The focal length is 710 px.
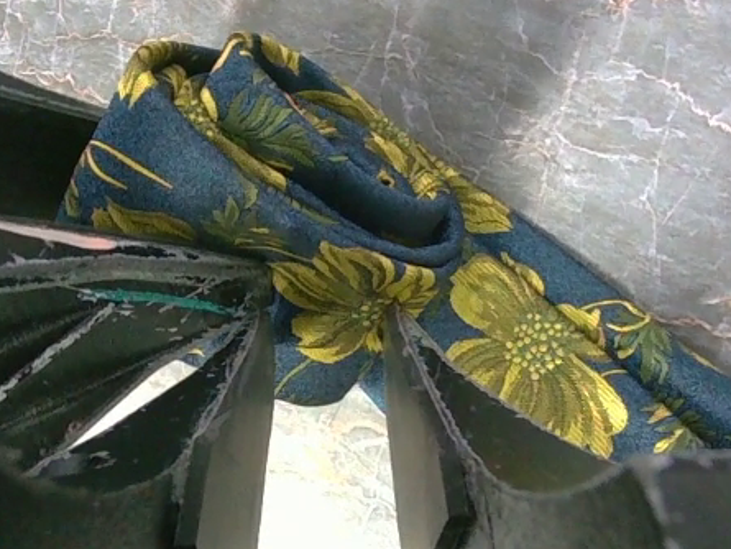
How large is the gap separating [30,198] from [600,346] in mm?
126

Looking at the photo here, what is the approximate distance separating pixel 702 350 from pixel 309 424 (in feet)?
0.334

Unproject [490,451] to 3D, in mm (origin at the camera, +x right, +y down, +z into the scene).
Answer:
(14, 19, 79)

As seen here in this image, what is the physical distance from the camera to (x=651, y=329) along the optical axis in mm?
152

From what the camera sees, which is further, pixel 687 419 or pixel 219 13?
pixel 219 13

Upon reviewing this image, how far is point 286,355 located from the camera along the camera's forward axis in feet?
0.494

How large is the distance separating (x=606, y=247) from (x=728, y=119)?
3.5 centimetres

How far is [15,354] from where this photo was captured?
0.382ft

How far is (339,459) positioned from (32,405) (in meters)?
0.093

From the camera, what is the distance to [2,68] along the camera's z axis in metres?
0.238

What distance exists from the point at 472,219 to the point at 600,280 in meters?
0.031

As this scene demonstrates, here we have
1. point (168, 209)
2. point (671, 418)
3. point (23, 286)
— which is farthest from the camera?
point (671, 418)

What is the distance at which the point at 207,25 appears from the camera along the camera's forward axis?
198 millimetres

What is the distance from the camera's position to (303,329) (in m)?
0.146

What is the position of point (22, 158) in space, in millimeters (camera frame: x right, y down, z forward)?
(-70, -24, 141)

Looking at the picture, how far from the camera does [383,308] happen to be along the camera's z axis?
147 millimetres

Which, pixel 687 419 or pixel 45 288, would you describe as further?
pixel 687 419

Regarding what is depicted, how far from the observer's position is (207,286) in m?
0.133

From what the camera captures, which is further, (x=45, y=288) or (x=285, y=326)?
(x=285, y=326)

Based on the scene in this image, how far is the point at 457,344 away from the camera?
0.163 metres

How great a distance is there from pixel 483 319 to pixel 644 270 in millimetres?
36

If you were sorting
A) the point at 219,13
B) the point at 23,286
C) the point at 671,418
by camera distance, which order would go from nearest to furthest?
the point at 23,286
the point at 671,418
the point at 219,13

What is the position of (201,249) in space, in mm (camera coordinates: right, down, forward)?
(-31, -5, 130)
